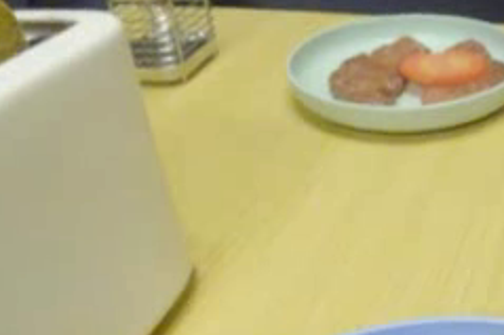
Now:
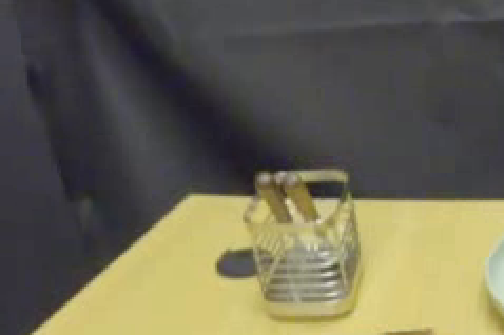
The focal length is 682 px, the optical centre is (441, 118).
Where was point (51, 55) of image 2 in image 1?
out of view
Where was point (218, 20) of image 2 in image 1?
out of view
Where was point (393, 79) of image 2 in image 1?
out of view
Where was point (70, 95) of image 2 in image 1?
out of view
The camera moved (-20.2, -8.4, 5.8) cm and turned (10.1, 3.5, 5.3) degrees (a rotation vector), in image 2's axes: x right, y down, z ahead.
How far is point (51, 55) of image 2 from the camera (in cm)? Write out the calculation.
In image 1: out of view, so can't triangulate
Depth by eye ≈ 81.1 cm
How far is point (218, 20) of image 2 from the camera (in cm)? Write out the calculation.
In image 1: out of view, so can't triangulate
Depth by eye ≈ 83.2 cm
